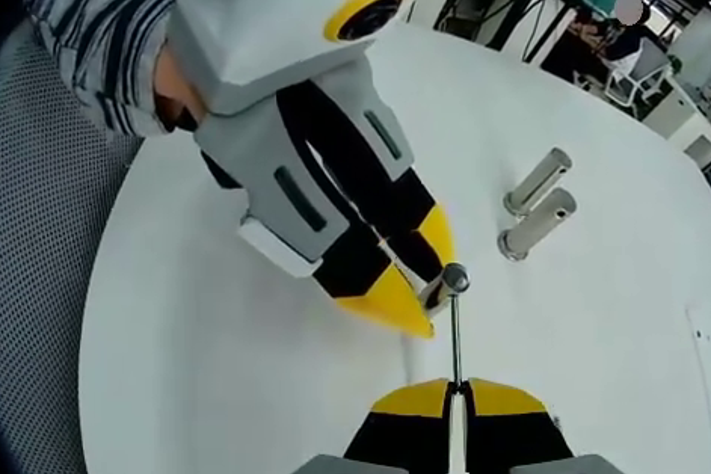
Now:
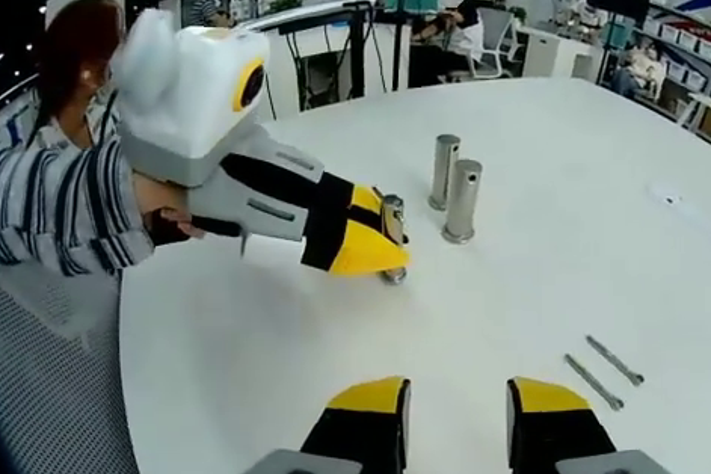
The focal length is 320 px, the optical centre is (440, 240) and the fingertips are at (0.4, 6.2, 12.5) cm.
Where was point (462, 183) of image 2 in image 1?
[549, 212]
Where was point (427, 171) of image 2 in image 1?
[520, 167]
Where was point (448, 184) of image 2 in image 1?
[535, 199]
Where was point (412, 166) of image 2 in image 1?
[510, 158]
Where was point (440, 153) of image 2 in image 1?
[545, 164]
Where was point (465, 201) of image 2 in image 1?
[540, 227]
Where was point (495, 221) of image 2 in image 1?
[552, 258]
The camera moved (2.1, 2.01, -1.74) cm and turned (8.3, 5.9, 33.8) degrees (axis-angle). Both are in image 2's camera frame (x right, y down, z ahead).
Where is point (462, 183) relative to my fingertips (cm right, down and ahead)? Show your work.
In image 1: (549, 212)
Lens distortion: too large to triangulate
Depth by eye: about 22.1 cm
Right of the camera = (x - centre x) * depth / focal length = (462 - 440) * 22.1 / 320 = 1.5 cm
Down from the camera = (y - centre y) * depth / focal length = (183 - 240) * 22.1 / 320 = -3.9 cm
From the fingertips = (right, down, depth) - fingertips = (1.5, -3.9, 22.1) - (0.4, 6.2, 12.5) = (1.1, -10.1, 9.6) cm
Would closing now pinch that exact spot? no
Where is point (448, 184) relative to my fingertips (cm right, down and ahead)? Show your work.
In image 1: (535, 199)
Lens distortion: too large to triangulate
Depth by eye: about 27.0 cm
Right of the camera = (x - centre x) * depth / focal length = (448 - 440) * 27.0 / 320 = 0.7 cm
Down from the camera = (y - centre y) * depth / focal length = (184 - 240) * 27.0 / 320 = -4.7 cm
From the fingertips = (right, down, depth) - fingertips = (0.7, -4.7, 27.0) - (0.4, 6.2, 12.5) = (0.3, -10.9, 14.5) cm
Would closing now pinch that exact spot? no
